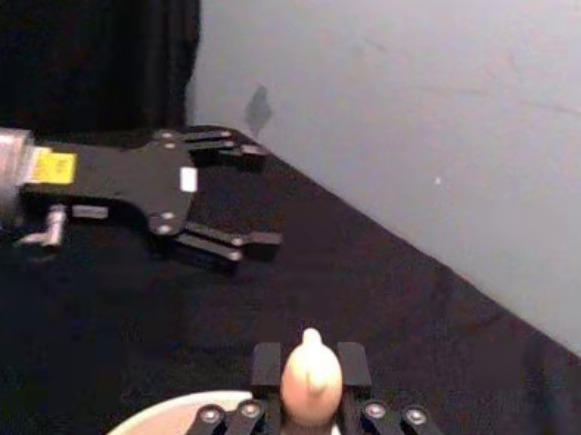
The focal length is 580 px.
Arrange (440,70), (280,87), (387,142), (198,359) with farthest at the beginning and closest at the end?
(280,87), (387,142), (440,70), (198,359)

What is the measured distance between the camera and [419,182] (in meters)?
0.581

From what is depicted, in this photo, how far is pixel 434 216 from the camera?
572 mm

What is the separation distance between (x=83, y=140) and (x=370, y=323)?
1.564 feet

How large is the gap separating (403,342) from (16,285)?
31.1 centimetres

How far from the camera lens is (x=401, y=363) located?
0.430 metres

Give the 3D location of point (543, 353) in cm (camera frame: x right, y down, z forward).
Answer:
(19.4, 10.4, 45.6)

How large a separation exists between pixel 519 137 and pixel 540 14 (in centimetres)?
9.9

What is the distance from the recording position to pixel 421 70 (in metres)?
0.554

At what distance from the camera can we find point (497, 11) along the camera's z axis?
0.473 m

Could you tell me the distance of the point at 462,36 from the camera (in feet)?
1.662

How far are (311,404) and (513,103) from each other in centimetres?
40.3

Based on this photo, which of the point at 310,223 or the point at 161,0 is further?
the point at 161,0

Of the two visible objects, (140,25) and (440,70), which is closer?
(440,70)

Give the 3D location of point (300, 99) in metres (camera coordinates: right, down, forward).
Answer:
(0.012, -0.149, 0.726)

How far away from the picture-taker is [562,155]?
45.1cm

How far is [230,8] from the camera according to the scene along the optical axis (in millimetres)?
828

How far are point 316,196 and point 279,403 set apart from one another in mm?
537

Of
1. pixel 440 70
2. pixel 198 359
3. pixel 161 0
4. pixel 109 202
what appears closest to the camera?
pixel 109 202

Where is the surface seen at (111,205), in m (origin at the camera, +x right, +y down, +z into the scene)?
(-0.102, -0.007, 0.330)

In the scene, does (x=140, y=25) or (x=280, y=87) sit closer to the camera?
(x=280, y=87)

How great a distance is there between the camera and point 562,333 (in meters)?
0.478

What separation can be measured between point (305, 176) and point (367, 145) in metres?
0.118
